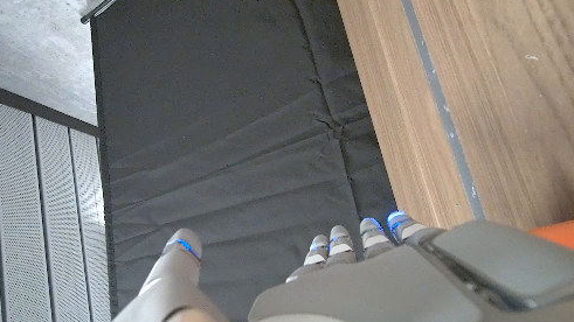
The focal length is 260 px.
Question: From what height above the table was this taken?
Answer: The camera is at 12.4 centimetres.

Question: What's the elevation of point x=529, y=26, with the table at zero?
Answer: Its height is 0.0 centimetres.

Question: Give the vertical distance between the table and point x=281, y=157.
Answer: Its height is 20.5 centimetres.

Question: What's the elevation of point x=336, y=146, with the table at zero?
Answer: It's 6.7 centimetres up.

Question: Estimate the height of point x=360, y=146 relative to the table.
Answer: Its height is 1.9 centimetres.

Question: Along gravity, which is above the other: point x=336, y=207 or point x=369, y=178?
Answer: Point x=336, y=207 is higher.

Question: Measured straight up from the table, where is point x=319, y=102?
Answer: Its height is 8.1 centimetres.

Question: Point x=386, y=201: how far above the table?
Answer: It's 0.0 centimetres up.

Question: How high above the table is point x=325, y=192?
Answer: Its height is 12.0 centimetres.

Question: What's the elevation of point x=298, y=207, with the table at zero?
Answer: It's 19.0 centimetres up.

